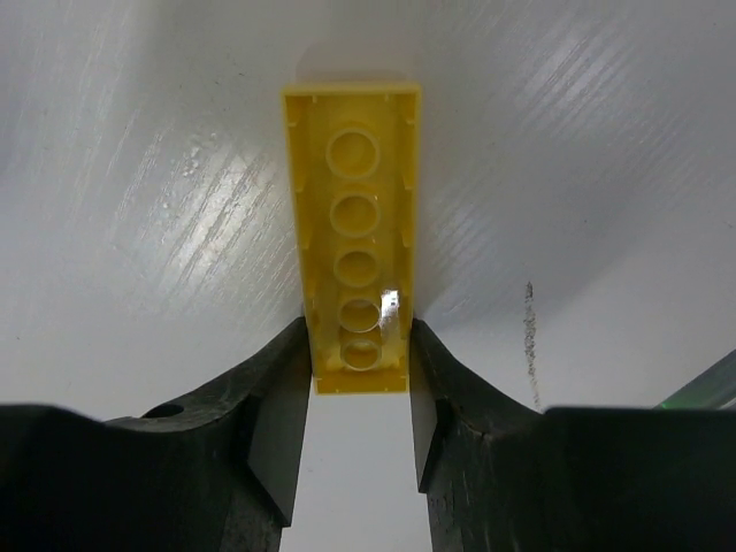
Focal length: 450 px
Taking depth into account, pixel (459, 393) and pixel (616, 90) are 89 mm apart.
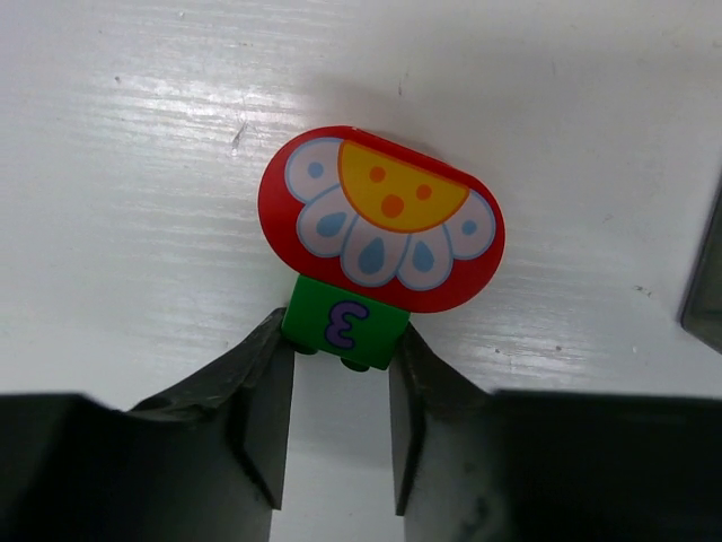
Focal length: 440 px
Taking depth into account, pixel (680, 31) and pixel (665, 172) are 40 mm apart.
